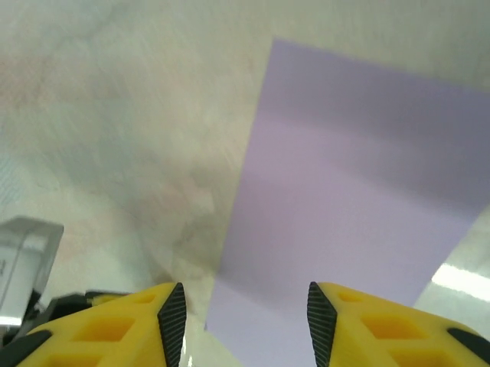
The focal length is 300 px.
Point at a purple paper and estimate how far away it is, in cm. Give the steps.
Pixel: (364, 183)
Opposite edges: (236, 197), (451, 249)
Size in the image = √((451 - 236)² + (249 - 197)²) = 221 px
Actual size ≈ 10.1 cm
Distance from the camera = focal length · actual size / size in the image = 300 · 10.1 / 221 = 13.7 cm
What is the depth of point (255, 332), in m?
0.19
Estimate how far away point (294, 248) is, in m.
0.16
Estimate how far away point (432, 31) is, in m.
0.10
